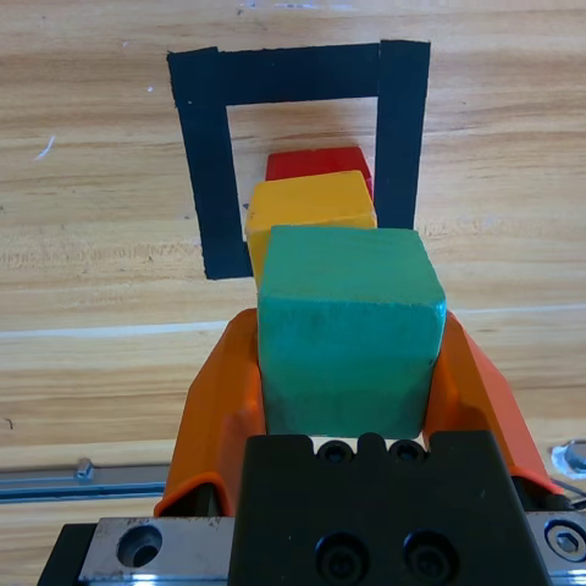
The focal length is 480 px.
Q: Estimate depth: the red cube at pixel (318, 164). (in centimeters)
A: 19.2 cm
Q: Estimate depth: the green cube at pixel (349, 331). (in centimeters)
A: 10.7 cm
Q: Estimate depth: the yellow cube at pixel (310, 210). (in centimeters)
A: 14.6 cm
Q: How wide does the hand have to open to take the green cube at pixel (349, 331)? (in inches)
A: 1.6 in
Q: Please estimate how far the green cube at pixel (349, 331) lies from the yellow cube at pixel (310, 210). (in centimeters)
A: 5.2 cm
